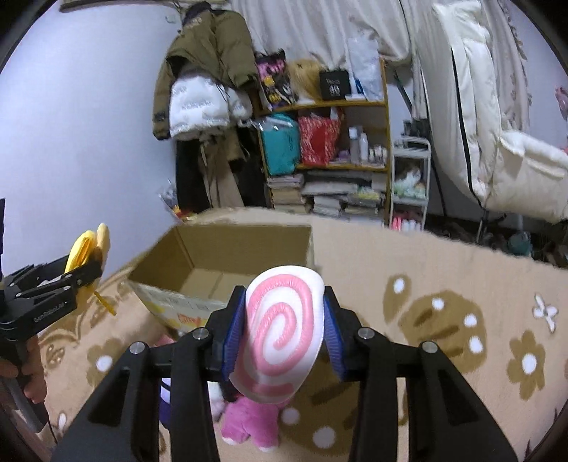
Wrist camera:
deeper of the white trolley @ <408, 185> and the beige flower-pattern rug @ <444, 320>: the white trolley
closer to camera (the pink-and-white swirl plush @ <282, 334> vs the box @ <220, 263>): the pink-and-white swirl plush
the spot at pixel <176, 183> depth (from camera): 117cm
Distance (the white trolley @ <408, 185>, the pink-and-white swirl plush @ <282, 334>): 108cm
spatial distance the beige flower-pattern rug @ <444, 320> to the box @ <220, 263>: 39cm
